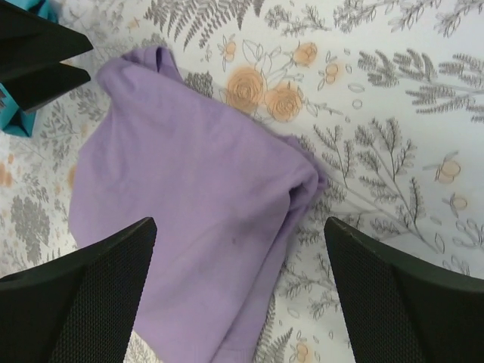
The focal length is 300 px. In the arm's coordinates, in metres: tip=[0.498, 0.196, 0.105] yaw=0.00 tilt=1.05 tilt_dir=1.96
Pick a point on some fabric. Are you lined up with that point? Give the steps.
Fabric: pixel (174, 156)
Spot straight below the gripper: (301, 216)
Offset right in the image: about -0.130 m
Offset up in the image: about 0.054 m
Image right, in the arm's axes = (cos(yaw), sin(yaw)) = (cos(0.00), sin(0.00)) = (1.000, 0.000)
Image up, in the arm's axes = (-sin(yaw), cos(yaw)) = (0.000, 1.000)
Move = offset right * image right + offset up * image up = -0.130 * (1.000, 0.000) + 0.054 * (0.000, 1.000) = (-0.130, 0.054) m
Goal = tip + move = (0.498, 0.196) + (-0.130, 0.054) = (0.368, 0.250) m
Distance to move = sqrt((-0.130)^2 + 0.054^2) = 0.141 m
Lined up (within 0.02 m)? 0.141 >= 0.02, so no
